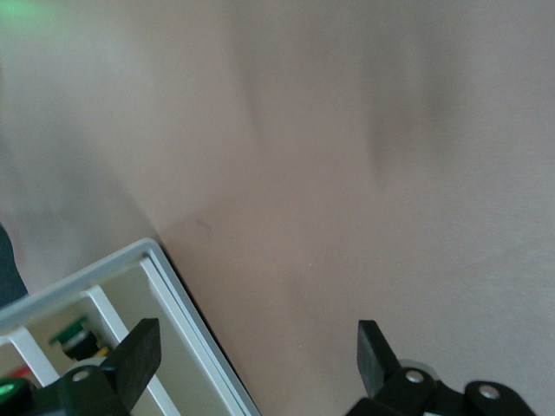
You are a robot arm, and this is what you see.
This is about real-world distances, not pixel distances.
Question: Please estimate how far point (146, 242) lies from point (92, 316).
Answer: around 9.1 cm

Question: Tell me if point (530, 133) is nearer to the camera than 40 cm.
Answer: yes

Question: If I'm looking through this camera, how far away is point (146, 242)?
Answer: around 37.6 cm

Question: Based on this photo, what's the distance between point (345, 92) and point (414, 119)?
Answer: around 5.0 cm

